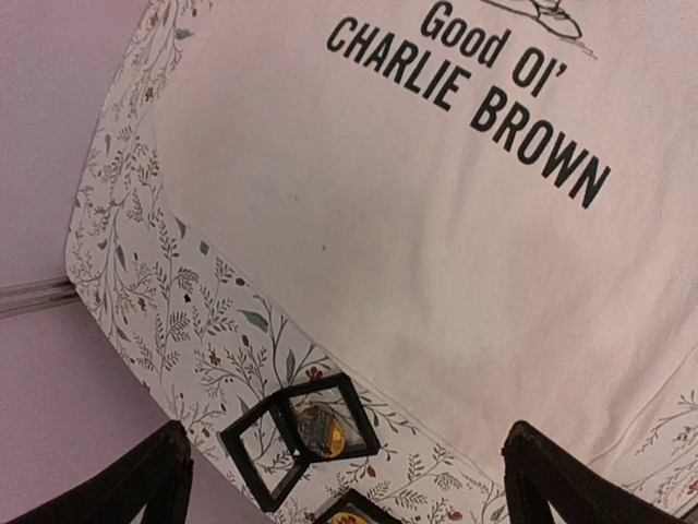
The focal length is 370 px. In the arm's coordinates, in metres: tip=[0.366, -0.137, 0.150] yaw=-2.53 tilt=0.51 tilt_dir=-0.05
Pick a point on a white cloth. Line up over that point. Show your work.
White cloth: pixel (493, 299)
Spot straight below the gripper: (443, 311)
Error right in the image ≈ 0.031 m
Error up in the image ≈ 0.011 m
Image right, in the arm's axes = (cos(yaw), sin(yaw)) = (cos(-2.53), sin(-2.53)) = (-0.819, -0.574)
Image up, in the arm's axes = (-sin(yaw), cos(yaw)) = (0.574, -0.819)
Move = error right × image right + error up × image up = 0.031 × (-0.819, -0.574) + 0.011 × (0.574, -0.819) = (-0.019, -0.027) m
Goal = tip + move = (0.366, -0.137) + (-0.019, -0.027) = (0.347, -0.164) m
Distance to move = √((-0.019)² + (-0.027)²) = 0.033 m
Already lined up (within 0.02 m)? 0.033 ≥ 0.02, so no
